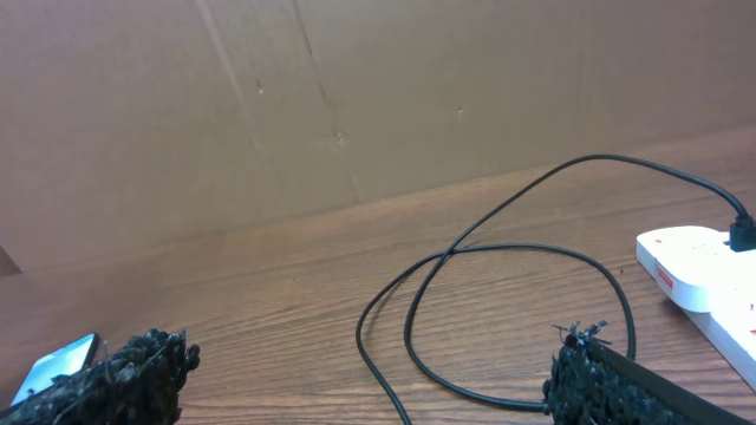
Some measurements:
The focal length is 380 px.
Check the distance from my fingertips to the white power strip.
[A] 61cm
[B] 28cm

[B] 28cm

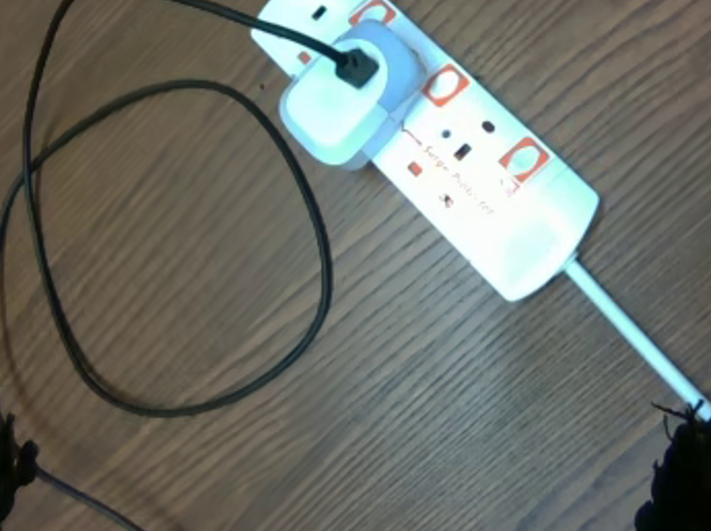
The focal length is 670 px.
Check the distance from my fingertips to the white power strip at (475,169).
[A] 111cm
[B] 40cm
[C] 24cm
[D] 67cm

[C] 24cm

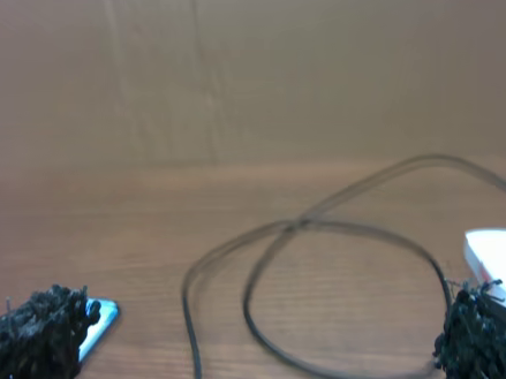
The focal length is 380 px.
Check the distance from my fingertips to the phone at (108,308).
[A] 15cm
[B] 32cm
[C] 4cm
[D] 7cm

[B] 32cm

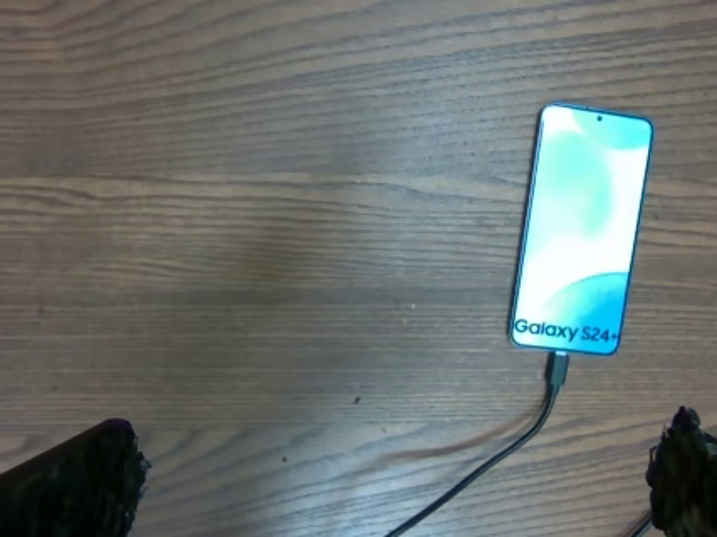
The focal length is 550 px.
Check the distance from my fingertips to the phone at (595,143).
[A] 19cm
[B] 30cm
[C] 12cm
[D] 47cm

[B] 30cm

